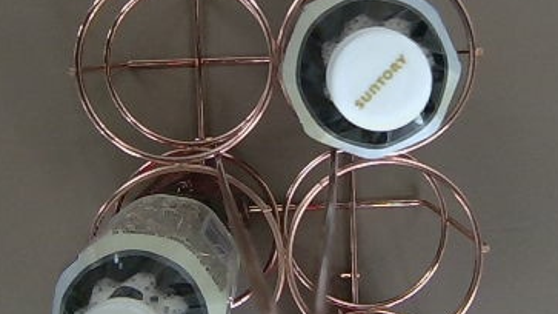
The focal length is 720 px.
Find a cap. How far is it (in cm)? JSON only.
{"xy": [378, 71], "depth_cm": 21.4}
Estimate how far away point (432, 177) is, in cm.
43.3
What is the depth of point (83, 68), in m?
0.423
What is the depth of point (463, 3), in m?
0.433
